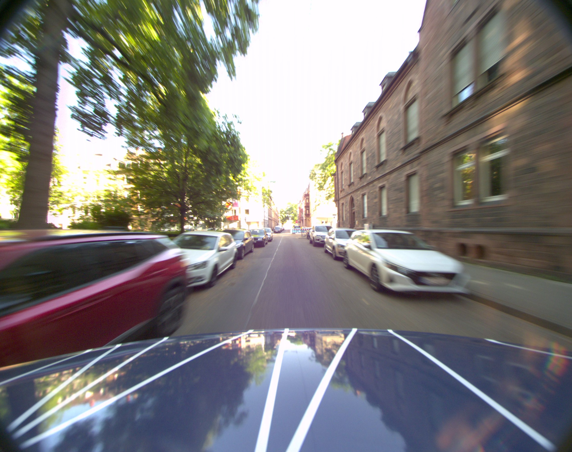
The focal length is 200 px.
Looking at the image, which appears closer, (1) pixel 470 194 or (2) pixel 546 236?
(2) pixel 546 236

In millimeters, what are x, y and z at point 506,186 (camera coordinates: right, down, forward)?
(6055, -1159, 5551)

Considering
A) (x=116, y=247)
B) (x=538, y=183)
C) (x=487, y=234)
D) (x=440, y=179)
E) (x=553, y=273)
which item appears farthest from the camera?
(x=440, y=179)

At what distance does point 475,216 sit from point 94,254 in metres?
9.32

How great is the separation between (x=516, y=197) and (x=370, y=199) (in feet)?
33.6

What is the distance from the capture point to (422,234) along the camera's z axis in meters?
9.01

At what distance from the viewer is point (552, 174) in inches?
181

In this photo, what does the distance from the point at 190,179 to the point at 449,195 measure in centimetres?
1675

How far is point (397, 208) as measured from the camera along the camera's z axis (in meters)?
11.6

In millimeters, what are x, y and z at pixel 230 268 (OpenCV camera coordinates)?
(-2076, 1453, 7334)

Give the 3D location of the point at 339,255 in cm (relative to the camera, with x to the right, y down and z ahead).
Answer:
(227, 119, 864)

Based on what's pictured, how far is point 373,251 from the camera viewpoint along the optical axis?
5.10m

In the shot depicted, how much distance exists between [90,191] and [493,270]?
107ft

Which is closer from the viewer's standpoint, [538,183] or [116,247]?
[116,247]

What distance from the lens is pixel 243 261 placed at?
401 inches

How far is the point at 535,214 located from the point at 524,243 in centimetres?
73

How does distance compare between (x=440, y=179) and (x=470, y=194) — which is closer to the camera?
(x=470, y=194)

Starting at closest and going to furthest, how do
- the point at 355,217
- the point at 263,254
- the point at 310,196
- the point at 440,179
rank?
1. the point at 440,179
2. the point at 263,254
3. the point at 355,217
4. the point at 310,196

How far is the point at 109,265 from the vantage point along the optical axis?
224cm

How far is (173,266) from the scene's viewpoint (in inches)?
128

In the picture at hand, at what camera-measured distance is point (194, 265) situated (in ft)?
16.4

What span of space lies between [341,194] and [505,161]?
18537mm

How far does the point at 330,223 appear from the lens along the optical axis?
42992 mm
